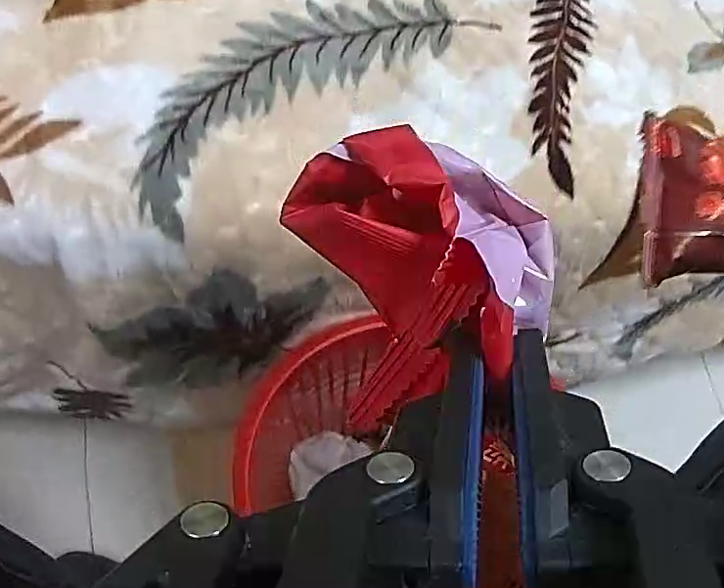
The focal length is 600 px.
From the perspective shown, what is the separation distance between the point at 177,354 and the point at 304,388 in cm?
8.2

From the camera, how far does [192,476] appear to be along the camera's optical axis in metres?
0.482

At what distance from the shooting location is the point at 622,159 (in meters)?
0.333

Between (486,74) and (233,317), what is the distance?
0.203m

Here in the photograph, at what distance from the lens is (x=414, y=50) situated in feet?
1.072

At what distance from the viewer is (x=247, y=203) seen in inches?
11.23

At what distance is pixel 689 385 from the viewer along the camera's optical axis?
0.722 m

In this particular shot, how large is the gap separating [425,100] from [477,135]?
3.5cm

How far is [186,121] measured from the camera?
0.280m

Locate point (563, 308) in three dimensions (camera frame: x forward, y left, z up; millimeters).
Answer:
(395, -136, -12)

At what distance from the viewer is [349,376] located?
0.402 meters

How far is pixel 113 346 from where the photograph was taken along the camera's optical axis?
34.0cm

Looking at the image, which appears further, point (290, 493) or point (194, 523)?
point (290, 493)

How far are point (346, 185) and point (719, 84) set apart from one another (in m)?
0.403

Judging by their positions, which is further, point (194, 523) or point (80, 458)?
point (80, 458)

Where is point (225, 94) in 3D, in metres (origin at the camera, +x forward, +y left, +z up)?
(0.289, 0.072, 0.097)

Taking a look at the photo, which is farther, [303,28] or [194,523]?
[303,28]

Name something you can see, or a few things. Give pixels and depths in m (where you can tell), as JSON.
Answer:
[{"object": "crumpled red-and-pink wrapper", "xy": [420, 225], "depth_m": 0.122}, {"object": "leaf-print blanket", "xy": [110, 87], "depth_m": 0.276}, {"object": "red mesh basket", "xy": [276, 402]}]
